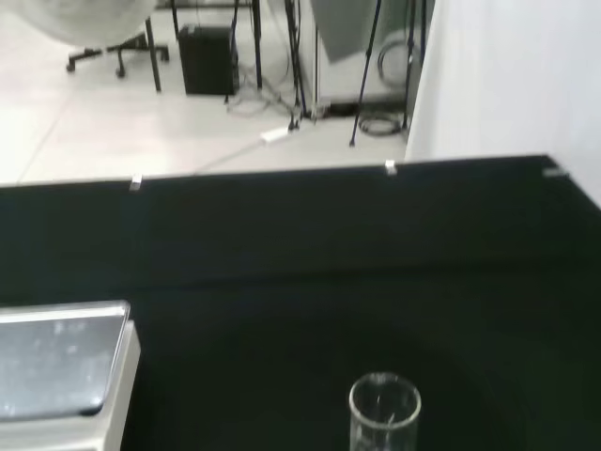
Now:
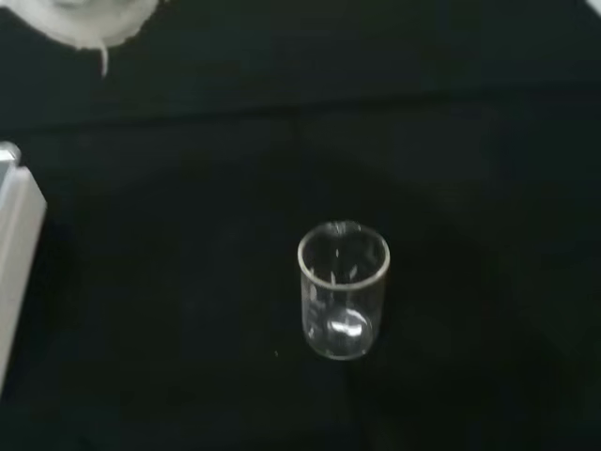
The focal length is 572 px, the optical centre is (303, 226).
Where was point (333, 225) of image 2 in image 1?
[376, 376]
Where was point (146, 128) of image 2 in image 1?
[219, 288]
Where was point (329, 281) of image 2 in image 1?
[373, 421]
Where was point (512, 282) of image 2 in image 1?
[522, 431]
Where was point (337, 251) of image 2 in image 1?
[379, 397]
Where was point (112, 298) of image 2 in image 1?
[194, 430]
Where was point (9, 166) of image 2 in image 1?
[123, 320]
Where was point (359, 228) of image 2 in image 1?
[396, 379]
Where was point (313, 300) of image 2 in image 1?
[359, 438]
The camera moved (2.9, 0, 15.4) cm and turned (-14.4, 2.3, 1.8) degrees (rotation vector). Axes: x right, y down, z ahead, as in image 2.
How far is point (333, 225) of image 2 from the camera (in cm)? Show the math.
Match in image 1: (376, 376)
Lens distortion: small
Without the rotation = (376, 376) rotated by (14.4, -2.3, -1.8) degrees = (353, 227)
Shift in x = 353 − 333 = 20 px
Pixels from centre = 353 − 303 = 50 px
Depth = (focal length × move right − pixels from centre × move ahead) / shift = (572 × 2.9 − 50 × 15.4) / 20 = (1658.8 − 770) / 20 = 888.8 / 20 = 44.4 cm
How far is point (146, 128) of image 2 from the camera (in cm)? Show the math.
Match in image 1: (219, 288)
Lens distortion: small
Without the rotation = (219, 288) rotated by (14.4, -2.3, -1.8) degrees = (195, 146)
Shift in x = 195 − 146 = 49 px
Pixels from centre = 195 − 303 = -108 px
Depth = (focal length × move right − pixels from centre × move ahead) / shift = (572 × 2.9 − (-108) × 15.4) / 49 = (1658.8 − (-1663.2)) / 49 = 3322 / 49 = 67.8 cm
